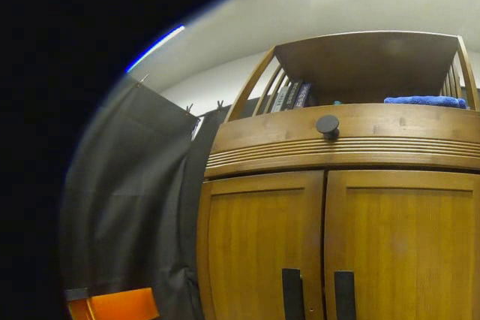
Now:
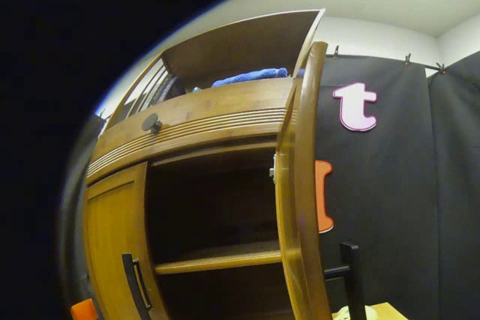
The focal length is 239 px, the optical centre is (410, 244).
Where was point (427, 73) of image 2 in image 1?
out of view
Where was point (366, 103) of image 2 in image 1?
out of view
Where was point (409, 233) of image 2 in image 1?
out of view
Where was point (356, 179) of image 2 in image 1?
out of view
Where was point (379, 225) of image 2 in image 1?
out of view
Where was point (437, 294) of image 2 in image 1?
out of view
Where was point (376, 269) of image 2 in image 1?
out of view
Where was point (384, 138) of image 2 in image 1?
out of view
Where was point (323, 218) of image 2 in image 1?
hidden
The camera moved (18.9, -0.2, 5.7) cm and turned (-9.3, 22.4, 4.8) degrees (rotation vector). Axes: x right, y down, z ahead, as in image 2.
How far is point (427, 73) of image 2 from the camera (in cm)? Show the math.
Match in image 1: out of view, so can't triangulate
Depth by eye ≈ 111.3 cm
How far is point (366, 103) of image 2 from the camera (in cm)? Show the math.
Match in image 1: out of view, so can't triangulate
Depth by eye ≈ 96.5 cm
